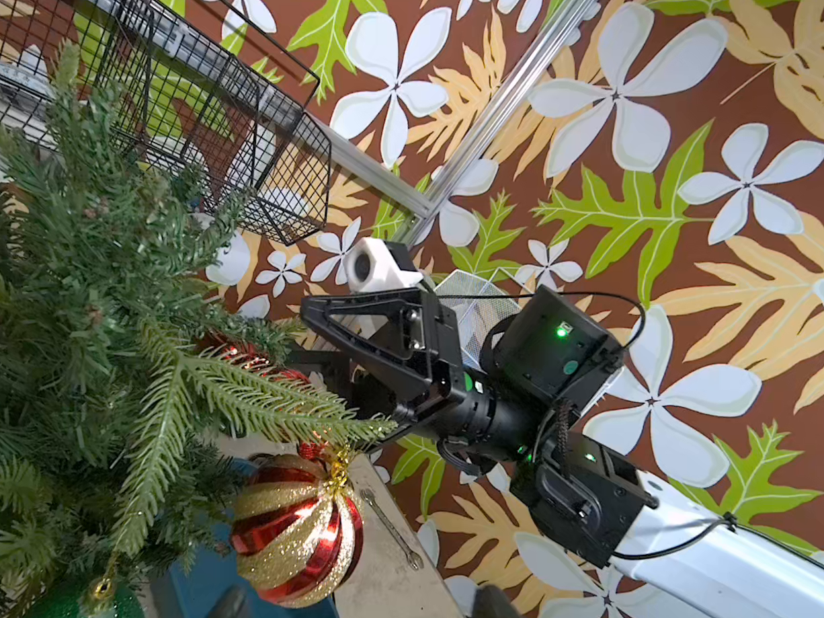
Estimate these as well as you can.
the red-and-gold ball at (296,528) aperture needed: 7 centimeters
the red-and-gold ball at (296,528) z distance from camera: 22 centimeters
